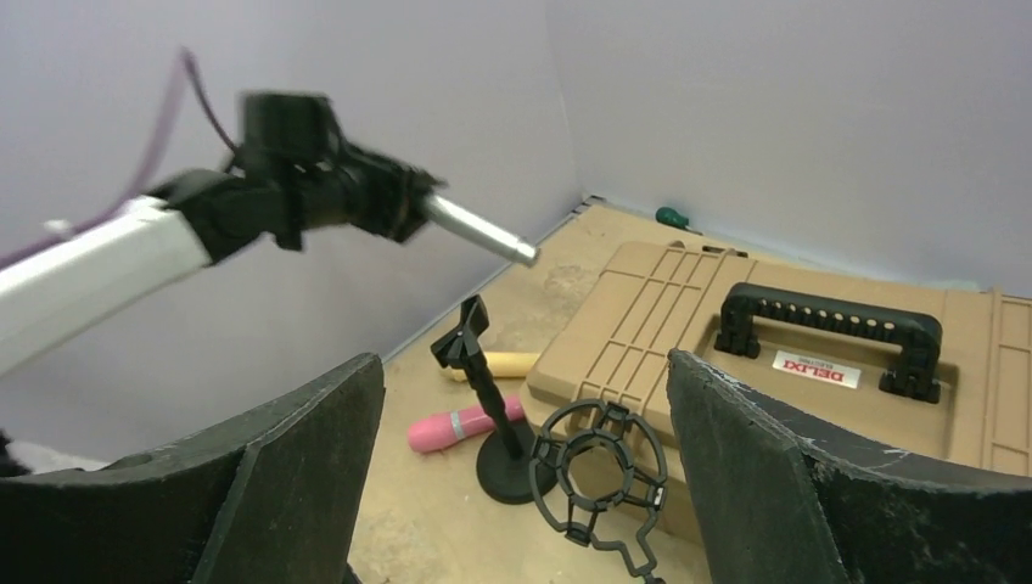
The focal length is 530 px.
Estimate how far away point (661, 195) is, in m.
0.945
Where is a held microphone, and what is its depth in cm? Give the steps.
Position in the image: (481, 231)
Endpoints: (425, 202), (534, 261)
Span in the image = √((534 − 425)² + (261 − 202)²) = 124 px
Physical span ≈ 13.5 cm
Depth = focal length × physical span / span in the image = 530 × 13.5 / 124 = 57.7 cm
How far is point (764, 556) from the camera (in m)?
0.086
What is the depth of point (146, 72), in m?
0.573
